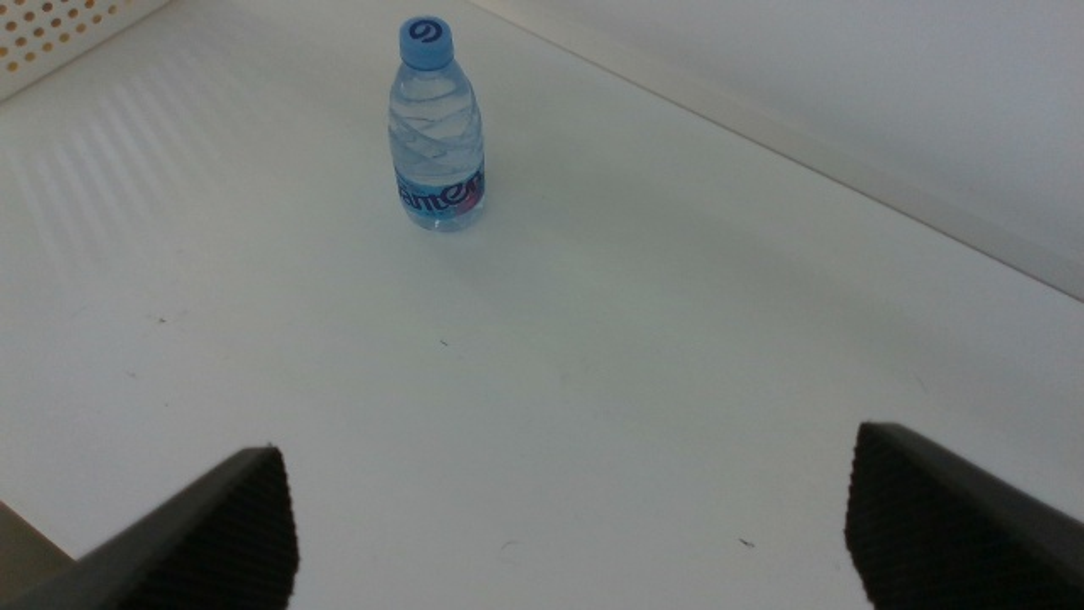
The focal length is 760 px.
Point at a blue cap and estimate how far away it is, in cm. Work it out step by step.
Pixel: (427, 51)
Edges: (400, 44), (451, 44)
Size in pixels = 451 - 400 = 51 px
Real size ≈ 3.1 cm
Distance from the camera = focal length × real size / size in pixels = 760 × 3.1 / 51 = 46.2 cm
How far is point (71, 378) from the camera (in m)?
0.508
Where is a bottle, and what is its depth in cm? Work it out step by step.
Pixel: (434, 117)
Edges: (388, 127), (479, 120)
Size in pixels = √((479 - 388)² + (127 - 120)²) = 91 px
Real size ≈ 6.2 cm
Distance from the camera = focal length × real size / size in pixels = 760 × 6.2 / 91 = 51.8 cm
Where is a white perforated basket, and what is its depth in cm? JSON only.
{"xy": [51, 27], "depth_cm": 62.6}
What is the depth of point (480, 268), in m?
0.575
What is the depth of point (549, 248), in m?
0.590
